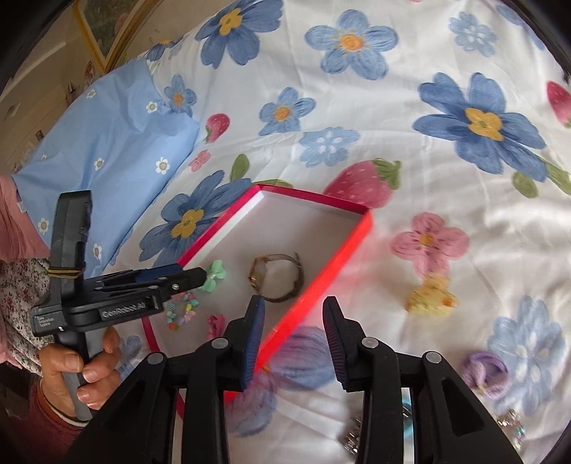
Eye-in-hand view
Operator: Distance of the surface at 213,145 from the lens?
1) 109.3 centimeters
2) 54.9 centimeters
3) 27.6 centimeters
Robot: 2) 54.9 centimeters
Operator: Is the surface at 157,187 nearer than 110 centimeters to the camera or not?
1) No
2) Yes
Robot: 2) Yes
Operator: Identify whichever of the surface at 205,341 and the surface at 372,141 lies farther from the camera.
1) the surface at 205,341
2) the surface at 372,141
Robot: 2) the surface at 372,141
Operator: Ranking the surface at 310,223 and the surface at 356,403 by distance from the camera, which comes out farther?
1) the surface at 356,403
2) the surface at 310,223
Robot: 2) the surface at 310,223
Operator: Estimate the camera's range to the surface at 194,132.
1) 11.4 centimeters
2) 34.4 centimeters
3) 59.8 centimeters
4) 19.8 centimeters
Robot: 3) 59.8 centimeters
Operator: In the actual world, the surface at 356,403 is how far from the surface at 372,141?
1) 16.4 centimeters
2) 7.5 centimeters
3) 35.9 centimeters
4) 3.4 centimeters
Robot: 3) 35.9 centimeters
Operator: If you measured straight from the surface at 213,145 to the surface at 205,341 with a ruler, what would you get?
1) 52.1 centimeters
2) 96.4 centimeters
3) 28.1 centimeters
Robot: 1) 52.1 centimeters
